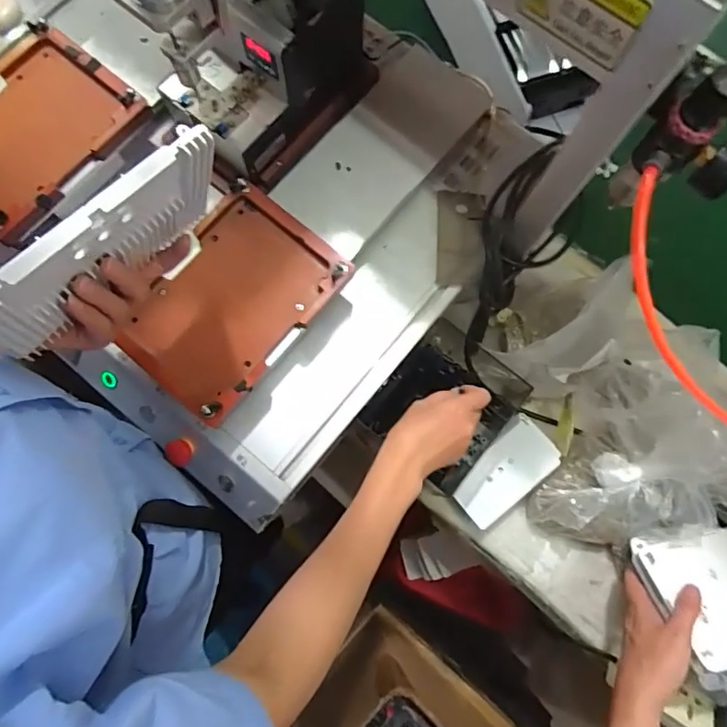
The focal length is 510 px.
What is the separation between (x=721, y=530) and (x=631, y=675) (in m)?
0.21

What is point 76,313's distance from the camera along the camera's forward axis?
35.5cm

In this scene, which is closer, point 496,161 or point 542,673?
point 496,161

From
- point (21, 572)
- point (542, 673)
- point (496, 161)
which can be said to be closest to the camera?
point (21, 572)

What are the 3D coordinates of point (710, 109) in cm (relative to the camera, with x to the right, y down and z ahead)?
(23.2, -16.9, 34.3)

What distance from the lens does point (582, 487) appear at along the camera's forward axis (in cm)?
66.5

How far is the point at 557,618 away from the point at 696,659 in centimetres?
16.9

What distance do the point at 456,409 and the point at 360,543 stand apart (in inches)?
6.45

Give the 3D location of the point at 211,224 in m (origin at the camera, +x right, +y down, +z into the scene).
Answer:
(-0.163, -0.149, 0.550)

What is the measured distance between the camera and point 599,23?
0.32 metres

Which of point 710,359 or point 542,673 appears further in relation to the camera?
point 542,673

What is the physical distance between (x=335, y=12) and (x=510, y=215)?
27.9cm

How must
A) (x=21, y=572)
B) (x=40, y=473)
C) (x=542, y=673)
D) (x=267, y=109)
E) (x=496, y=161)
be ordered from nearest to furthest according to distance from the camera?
(x=21, y=572) < (x=40, y=473) < (x=267, y=109) < (x=496, y=161) < (x=542, y=673)

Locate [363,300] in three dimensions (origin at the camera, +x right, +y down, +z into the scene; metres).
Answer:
(-0.001, -0.073, 0.596)

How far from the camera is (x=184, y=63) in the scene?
0.46 metres

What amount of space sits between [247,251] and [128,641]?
37.7 cm

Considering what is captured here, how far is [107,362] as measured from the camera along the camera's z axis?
0.58 metres

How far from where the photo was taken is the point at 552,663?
1177 mm

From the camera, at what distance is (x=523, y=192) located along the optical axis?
585 millimetres

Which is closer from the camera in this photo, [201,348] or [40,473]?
[40,473]

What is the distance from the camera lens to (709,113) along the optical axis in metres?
0.34

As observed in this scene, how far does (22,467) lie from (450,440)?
0.37 m

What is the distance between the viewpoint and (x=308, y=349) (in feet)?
1.86
